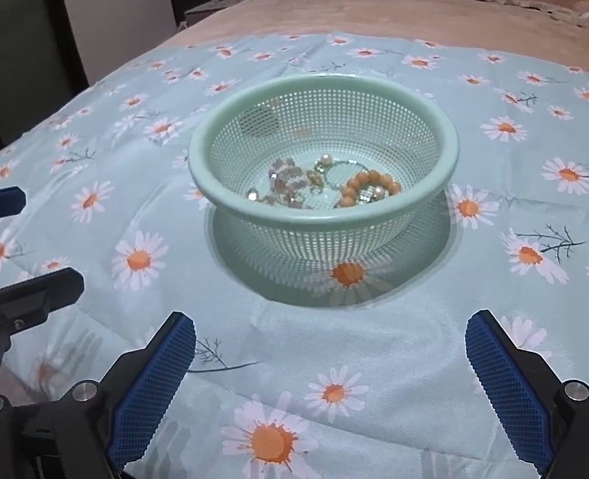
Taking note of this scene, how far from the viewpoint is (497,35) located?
648 millimetres

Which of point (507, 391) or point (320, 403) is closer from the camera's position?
point (507, 391)

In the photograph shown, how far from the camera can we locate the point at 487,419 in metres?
0.178

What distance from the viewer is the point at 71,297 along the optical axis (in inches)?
5.59

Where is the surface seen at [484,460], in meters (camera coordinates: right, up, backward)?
(0.106, -0.132, -0.164)

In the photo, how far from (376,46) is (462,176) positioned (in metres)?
0.409

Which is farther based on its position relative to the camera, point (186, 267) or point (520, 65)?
point (520, 65)

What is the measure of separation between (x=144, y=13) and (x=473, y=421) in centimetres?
245.3

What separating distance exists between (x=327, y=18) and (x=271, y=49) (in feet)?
0.983

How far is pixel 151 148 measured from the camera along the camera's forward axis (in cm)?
43.0

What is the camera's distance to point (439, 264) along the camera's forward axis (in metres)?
0.258

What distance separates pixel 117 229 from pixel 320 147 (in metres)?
0.224

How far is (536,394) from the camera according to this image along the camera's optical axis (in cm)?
6.7

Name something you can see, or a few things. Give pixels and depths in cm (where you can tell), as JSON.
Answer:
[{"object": "mint green perforated basket", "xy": [220, 189], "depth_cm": 23.1}, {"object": "pale bead strand", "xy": [284, 180]}, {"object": "orange bead bracelet", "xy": [367, 185]}]

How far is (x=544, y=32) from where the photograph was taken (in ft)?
2.228

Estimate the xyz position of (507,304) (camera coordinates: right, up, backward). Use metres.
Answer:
(0.147, -0.048, -0.222)

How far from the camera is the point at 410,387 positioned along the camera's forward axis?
0.202m

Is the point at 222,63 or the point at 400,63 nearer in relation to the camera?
the point at 400,63
